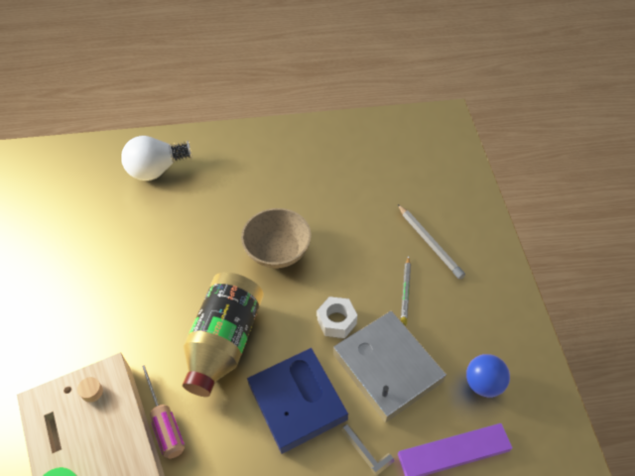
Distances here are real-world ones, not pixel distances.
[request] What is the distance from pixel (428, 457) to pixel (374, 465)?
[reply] ~5.2 cm
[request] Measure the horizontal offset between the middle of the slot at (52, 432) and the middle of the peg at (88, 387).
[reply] ~4.9 cm
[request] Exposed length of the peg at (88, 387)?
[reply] ~1.2 cm
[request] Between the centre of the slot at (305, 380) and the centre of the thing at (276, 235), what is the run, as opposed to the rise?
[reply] ~17.8 cm
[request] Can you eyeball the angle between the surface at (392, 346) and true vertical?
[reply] ~90°
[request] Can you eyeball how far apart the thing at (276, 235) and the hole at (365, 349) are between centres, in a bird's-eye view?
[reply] ~17.2 cm
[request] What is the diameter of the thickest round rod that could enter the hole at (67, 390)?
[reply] ~0.8 cm
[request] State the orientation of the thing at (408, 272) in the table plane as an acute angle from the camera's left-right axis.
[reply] ~82°
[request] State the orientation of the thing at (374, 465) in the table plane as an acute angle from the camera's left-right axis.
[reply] ~53°
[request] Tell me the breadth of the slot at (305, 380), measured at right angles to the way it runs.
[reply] ~2.1 cm
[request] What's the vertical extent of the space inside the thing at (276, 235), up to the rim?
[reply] ~2.6 cm
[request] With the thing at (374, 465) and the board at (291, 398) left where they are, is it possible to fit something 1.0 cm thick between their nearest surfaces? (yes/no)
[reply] no
